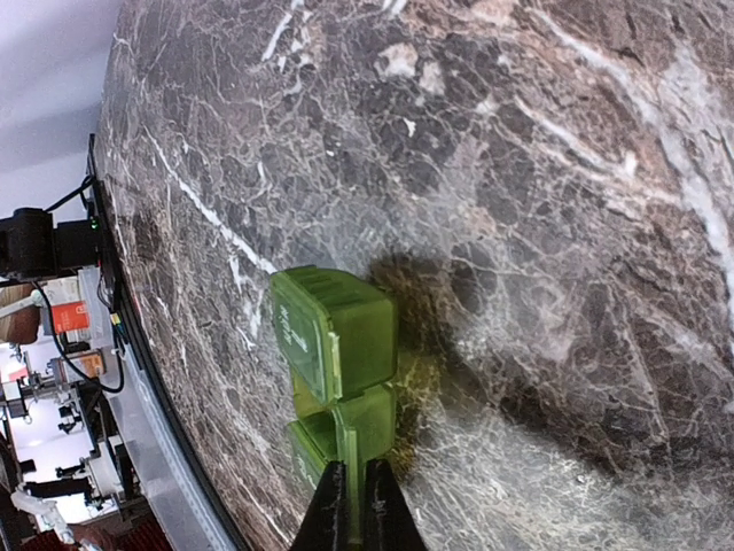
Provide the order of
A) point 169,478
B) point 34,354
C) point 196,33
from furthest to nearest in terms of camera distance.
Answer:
point 34,354 > point 169,478 > point 196,33

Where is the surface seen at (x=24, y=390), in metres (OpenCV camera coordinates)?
(-2.763, 0.952, 2.371)

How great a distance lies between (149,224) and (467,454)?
294 millimetres

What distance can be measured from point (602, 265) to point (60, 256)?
531mm

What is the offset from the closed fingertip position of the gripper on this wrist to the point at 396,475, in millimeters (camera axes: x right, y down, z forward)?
(15, 23, 41)

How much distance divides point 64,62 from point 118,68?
157mm

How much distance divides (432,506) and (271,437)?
10.4 cm

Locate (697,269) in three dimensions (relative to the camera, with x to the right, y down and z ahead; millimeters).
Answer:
(73, -2, 62)

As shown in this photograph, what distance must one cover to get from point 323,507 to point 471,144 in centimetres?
9.4

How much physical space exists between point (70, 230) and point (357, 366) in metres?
0.483

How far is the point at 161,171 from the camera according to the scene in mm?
263

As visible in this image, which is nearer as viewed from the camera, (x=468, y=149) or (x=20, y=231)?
(x=468, y=149)

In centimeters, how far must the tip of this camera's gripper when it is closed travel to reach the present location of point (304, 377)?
3.1

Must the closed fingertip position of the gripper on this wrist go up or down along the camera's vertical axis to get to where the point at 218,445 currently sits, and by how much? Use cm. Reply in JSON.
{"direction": "down", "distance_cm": 7.2}

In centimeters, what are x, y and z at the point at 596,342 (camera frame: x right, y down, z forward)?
(5.8, 1.6, 8.1)

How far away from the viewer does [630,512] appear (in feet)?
0.246

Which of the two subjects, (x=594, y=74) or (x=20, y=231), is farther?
(x=20, y=231)

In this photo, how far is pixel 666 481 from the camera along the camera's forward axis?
0.223 feet

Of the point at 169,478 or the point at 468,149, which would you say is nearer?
the point at 468,149

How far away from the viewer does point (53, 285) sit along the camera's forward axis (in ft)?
2.442

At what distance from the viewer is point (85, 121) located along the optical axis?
1.615ft

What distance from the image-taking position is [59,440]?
8.454ft

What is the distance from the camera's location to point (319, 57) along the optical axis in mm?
132

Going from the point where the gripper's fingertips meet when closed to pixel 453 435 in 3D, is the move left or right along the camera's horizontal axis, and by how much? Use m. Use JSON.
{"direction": "right", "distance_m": 0.030}

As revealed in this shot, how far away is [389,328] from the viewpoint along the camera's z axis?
0.103m

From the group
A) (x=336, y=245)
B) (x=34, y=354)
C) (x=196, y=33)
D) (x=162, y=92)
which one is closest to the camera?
(x=336, y=245)

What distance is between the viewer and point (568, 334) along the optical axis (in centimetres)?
8.6
